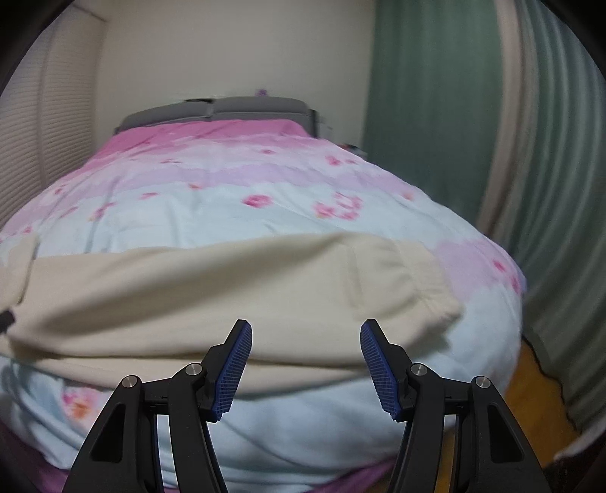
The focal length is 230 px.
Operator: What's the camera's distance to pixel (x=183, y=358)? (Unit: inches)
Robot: That's 6.8in.
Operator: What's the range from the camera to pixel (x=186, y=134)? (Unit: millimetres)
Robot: Roughly 1168mm.
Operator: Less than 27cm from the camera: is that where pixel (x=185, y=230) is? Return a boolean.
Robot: false
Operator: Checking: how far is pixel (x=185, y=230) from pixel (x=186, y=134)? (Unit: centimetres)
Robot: Approximately 122.5cm.
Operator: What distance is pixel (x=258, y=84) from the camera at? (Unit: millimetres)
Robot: That's 1728mm.
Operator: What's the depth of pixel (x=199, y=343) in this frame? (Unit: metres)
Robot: Pixel (x=199, y=343) sits about 0.176m away.
